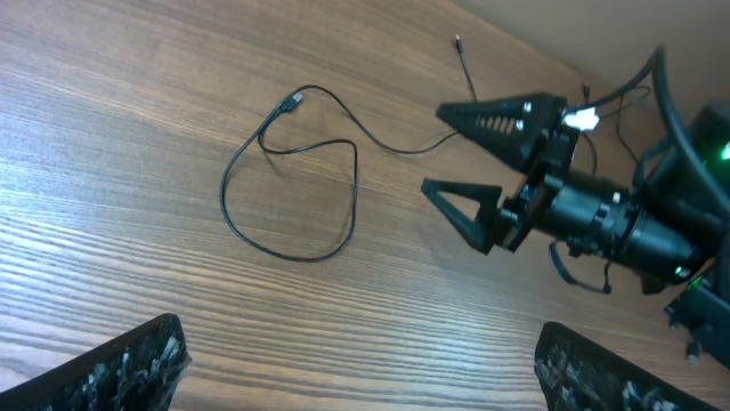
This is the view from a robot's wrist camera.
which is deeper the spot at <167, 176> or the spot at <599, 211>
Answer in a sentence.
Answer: The farther one is the spot at <167, 176>.
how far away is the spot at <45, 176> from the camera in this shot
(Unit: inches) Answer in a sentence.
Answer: I'd say 13.0 inches.
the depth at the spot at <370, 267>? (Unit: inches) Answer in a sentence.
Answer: The depth is 17.4 inches.
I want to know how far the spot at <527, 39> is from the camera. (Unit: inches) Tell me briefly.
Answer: 27.3 inches or so.
